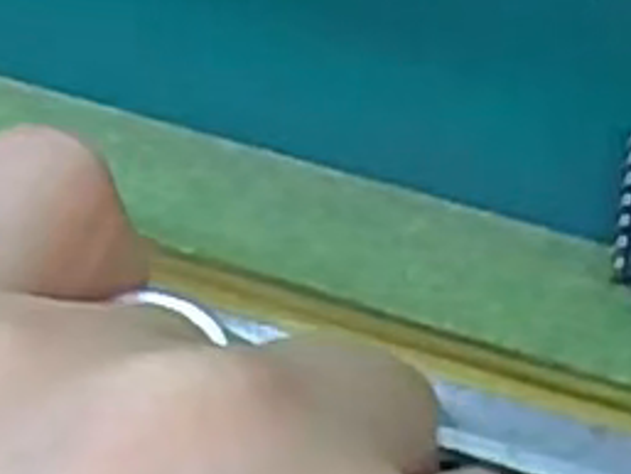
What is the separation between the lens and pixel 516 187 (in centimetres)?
17.9

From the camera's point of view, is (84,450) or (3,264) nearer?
(84,450)

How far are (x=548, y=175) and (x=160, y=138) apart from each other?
45 mm

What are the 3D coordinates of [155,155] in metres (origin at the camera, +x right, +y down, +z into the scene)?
(-0.018, -0.009, 0.181)

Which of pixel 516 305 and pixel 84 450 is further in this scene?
pixel 516 305

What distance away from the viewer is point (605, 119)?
0.183 meters

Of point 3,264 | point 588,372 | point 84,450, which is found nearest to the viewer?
point 84,450

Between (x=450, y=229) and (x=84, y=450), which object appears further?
(x=450, y=229)

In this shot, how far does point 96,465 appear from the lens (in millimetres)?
105

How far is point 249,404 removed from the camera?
0.111m

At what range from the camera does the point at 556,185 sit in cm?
17.9

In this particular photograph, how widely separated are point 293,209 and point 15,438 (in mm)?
75

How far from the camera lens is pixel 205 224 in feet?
0.577

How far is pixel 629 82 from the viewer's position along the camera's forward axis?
185mm

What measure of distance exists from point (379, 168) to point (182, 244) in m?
0.024

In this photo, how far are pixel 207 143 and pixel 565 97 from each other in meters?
0.042

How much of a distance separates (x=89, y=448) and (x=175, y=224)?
0.072 meters

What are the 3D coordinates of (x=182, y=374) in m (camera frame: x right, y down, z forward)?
(-0.009, 0.010, 0.112)

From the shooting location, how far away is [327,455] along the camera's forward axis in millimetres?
110

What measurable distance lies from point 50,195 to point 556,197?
63mm

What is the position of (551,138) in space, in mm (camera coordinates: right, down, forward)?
(27, -11, 182)

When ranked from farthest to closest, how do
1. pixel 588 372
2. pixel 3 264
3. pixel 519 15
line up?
pixel 519 15 → pixel 588 372 → pixel 3 264

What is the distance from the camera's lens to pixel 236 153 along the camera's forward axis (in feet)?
0.596
